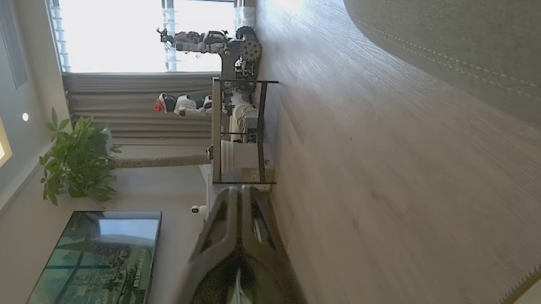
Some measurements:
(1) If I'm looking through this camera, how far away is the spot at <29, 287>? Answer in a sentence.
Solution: The depth is 2.19 metres.
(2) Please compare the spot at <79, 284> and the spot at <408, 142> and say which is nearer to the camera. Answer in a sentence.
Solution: The spot at <408, 142> is closest.
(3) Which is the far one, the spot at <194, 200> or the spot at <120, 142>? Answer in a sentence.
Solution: The farther one is the spot at <120, 142>.
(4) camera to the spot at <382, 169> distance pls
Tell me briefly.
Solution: 1.04 metres, roughly.
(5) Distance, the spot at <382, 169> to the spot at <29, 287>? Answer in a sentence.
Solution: It comes to 2.36 metres.
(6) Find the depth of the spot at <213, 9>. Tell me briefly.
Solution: Close to 3.71 metres.
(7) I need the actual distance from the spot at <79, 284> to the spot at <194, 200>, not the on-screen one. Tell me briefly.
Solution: 1.13 metres or so.
